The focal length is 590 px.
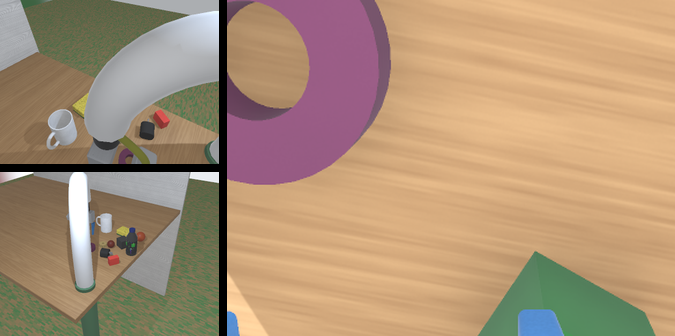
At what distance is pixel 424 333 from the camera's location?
205 millimetres

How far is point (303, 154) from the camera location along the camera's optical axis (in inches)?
6.70

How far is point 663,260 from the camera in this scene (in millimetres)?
191

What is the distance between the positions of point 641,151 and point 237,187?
130mm

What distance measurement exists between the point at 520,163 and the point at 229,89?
9.1 centimetres

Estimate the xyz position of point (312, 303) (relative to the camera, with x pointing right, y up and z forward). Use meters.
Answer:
(-0.047, -0.046, 0.205)

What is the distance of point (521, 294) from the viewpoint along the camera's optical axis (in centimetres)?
18.2

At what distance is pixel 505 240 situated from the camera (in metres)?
0.19

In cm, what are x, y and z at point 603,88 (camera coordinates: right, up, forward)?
(4.6, 2.4, 17.7)

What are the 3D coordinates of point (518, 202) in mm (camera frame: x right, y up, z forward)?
(22, -11, 189)

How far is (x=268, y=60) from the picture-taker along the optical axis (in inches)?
7.20

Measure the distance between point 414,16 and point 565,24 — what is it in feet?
0.15

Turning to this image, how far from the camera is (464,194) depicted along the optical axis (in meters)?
0.19

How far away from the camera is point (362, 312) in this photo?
0.20 metres

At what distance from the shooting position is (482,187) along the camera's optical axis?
18.9 centimetres
